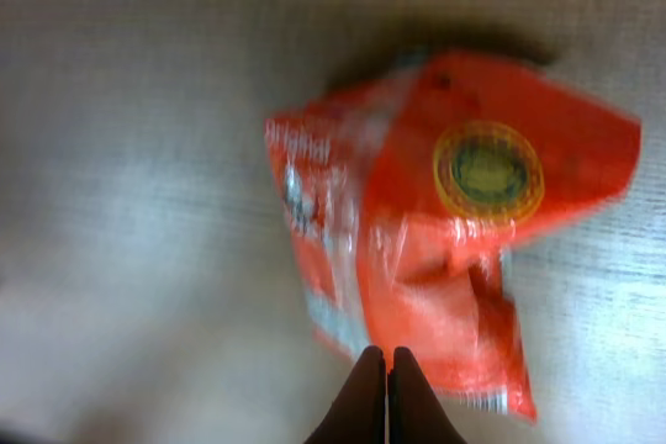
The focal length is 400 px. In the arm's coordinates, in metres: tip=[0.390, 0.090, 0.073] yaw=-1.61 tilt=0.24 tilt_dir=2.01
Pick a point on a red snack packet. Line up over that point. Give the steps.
Red snack packet: at (444, 160)
Where the gripper would land: (404, 293)
Offset right in the picture ≈ 0.007 m
Offset up in the picture ≈ 0.039 m
Picture right, in the arm's axes = (cos(yaw), sin(yaw)) = (cos(-1.61), sin(-1.61)) = (-0.039, -0.999)
Picture up, in the arm's axes = (-sin(yaw), cos(yaw)) = (0.999, -0.039)
Move = offset right * picture right + offset up * picture up = 0.007 * (-0.039, -0.999) + 0.039 * (0.999, -0.039) = (0.039, -0.009) m
Goal = tip + move = (0.390, 0.090) + (0.039, -0.009) = (0.429, 0.081) m
Distance to move = sqrt(0.039^2 + (-0.009)^2) = 0.040 m
Lined up already (within 0.02 m)? 0.040 >= 0.02, so no
